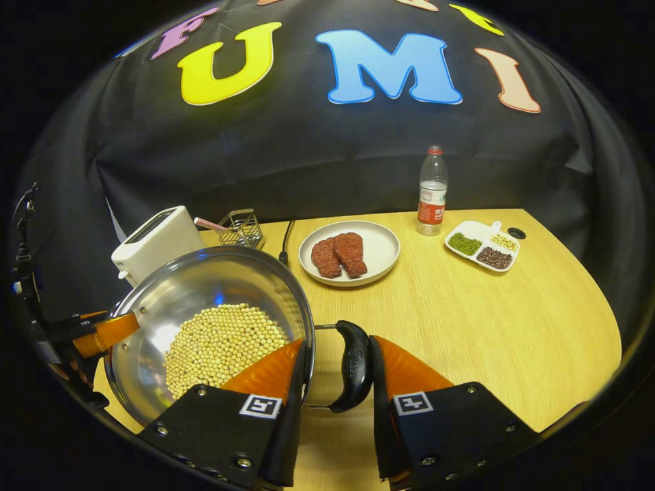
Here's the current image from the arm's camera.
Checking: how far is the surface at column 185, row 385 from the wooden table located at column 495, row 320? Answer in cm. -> About 42.2 cm.
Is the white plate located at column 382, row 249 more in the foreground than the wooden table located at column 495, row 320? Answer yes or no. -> No.
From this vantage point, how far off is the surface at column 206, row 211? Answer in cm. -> About 61.1 cm.
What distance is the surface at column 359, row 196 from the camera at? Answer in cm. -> About 57.0 cm.
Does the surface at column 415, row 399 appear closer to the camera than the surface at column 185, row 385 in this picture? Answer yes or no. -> Yes.
